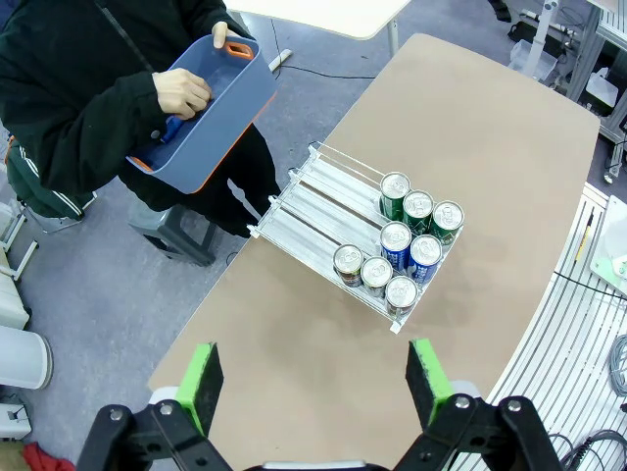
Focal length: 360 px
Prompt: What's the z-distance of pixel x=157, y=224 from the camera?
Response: Measured from the camera, pixel x=157, y=224 is 1.43 metres away.

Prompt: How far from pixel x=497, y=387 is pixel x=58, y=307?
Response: The real-world distance between pixel x=58, y=307 and pixel x=497, y=387 is approximately 2.45 metres.

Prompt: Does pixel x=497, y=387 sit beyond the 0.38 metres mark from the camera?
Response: yep

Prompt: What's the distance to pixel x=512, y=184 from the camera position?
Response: In this image, the depth of pixel x=512, y=184 is roughly 0.68 metres.

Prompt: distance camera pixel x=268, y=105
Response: From the lens, pixel x=268, y=105 is about 2.10 metres away.

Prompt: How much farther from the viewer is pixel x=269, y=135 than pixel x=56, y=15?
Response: The additional distance from the camera to pixel x=269, y=135, beyond pixel x=56, y=15, is 1.61 metres.

